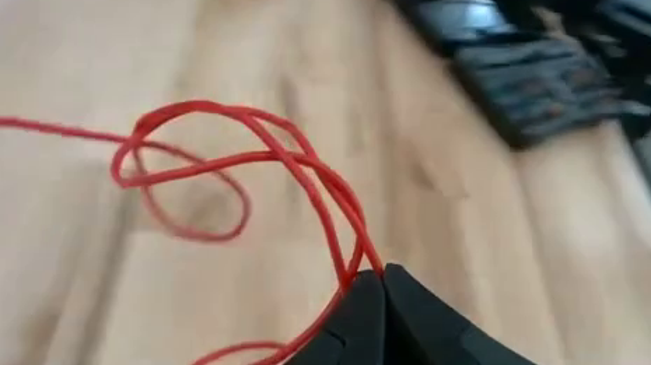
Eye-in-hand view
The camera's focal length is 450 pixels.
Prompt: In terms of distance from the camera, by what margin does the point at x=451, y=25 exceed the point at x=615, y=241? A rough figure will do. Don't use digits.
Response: Sixty-one millimetres

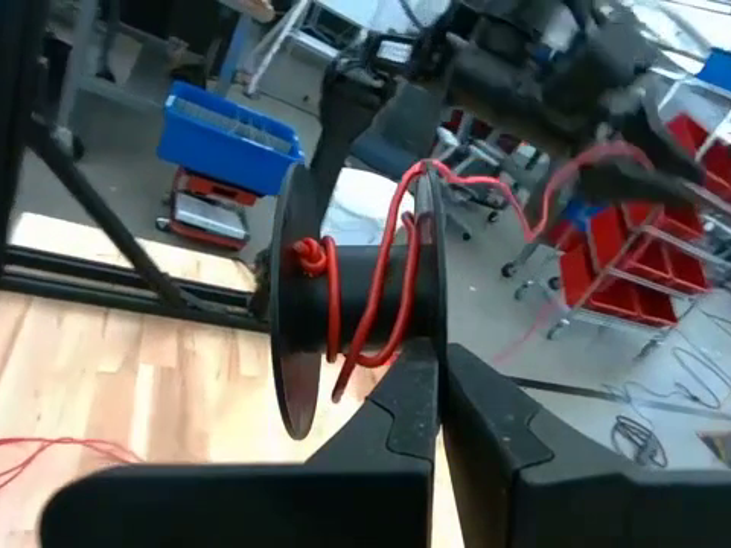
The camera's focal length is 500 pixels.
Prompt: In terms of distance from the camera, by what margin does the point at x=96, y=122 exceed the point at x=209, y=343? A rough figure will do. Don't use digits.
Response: Two thousand thirteen millimetres

